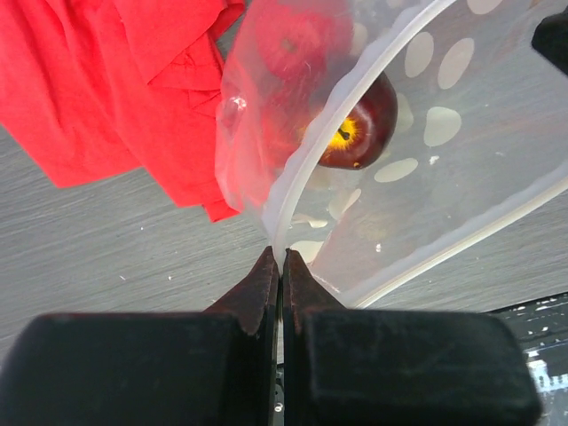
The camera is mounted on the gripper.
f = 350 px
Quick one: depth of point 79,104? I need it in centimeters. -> 33 centimeters
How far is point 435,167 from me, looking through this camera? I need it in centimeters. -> 36 centimeters
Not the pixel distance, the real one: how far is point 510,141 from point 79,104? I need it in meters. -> 0.43 meters
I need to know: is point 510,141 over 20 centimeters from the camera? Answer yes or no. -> yes
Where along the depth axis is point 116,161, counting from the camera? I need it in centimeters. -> 36 centimeters
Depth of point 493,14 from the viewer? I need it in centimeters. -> 31 centimeters
